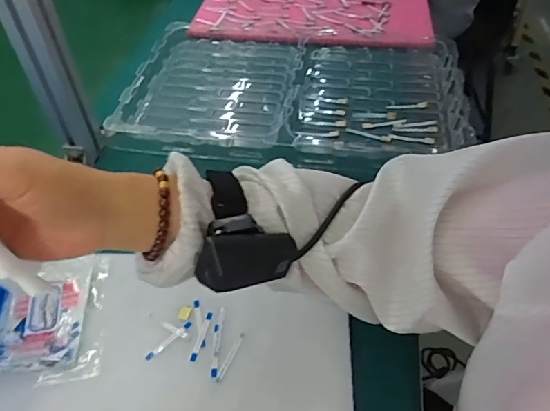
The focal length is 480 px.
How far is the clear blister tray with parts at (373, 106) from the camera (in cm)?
68.3
